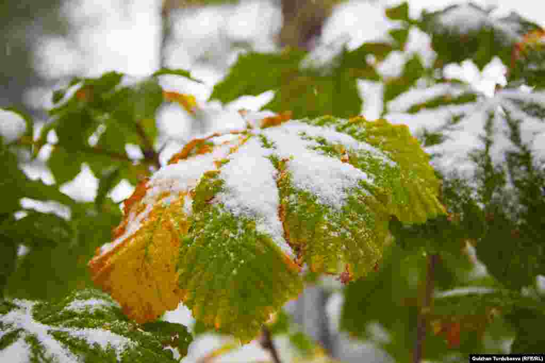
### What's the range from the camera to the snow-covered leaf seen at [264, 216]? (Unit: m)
approximately 0.226 m

